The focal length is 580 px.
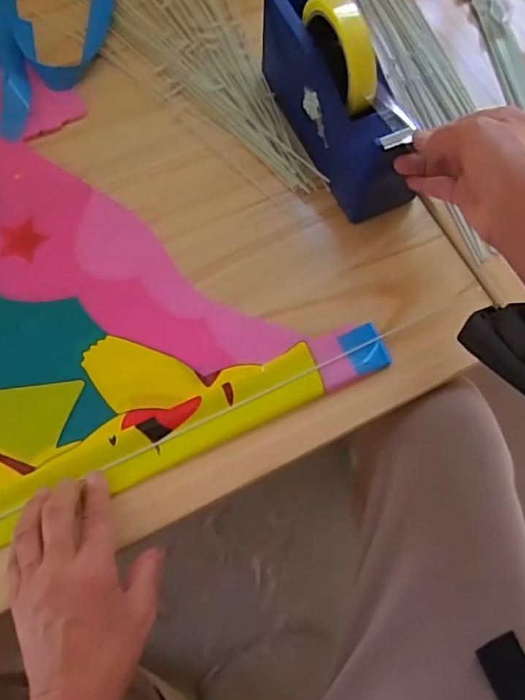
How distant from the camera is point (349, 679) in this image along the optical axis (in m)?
0.419

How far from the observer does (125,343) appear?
50.6 centimetres

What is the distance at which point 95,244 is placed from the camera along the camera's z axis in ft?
1.756

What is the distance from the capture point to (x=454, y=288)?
512 millimetres

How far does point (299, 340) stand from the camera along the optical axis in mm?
498

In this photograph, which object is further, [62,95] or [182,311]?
[62,95]

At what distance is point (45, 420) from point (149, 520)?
0.394ft

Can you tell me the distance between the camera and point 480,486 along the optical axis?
1.519ft

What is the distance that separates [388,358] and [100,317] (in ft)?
0.832

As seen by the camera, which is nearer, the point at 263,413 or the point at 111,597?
the point at 111,597

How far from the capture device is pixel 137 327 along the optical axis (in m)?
0.510

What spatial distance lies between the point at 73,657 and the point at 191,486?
0.137 metres

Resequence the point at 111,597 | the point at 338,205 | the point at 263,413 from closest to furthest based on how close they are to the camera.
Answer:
1. the point at 111,597
2. the point at 263,413
3. the point at 338,205

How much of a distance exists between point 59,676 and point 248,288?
31.8cm

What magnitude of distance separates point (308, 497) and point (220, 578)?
0.615ft

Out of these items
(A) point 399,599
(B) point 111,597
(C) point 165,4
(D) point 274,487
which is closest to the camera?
(B) point 111,597

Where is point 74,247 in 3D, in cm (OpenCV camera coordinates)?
(-17.3, -9.4, 53.6)

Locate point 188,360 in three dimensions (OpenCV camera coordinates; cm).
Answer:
(-6.3, 0.9, 49.8)

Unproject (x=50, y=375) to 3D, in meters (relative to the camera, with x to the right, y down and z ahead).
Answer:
(-0.178, 0.021, 0.494)

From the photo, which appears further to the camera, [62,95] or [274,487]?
[274,487]

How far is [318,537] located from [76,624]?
63.2cm

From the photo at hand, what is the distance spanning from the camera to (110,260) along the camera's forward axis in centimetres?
53.0

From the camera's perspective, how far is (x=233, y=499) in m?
0.953
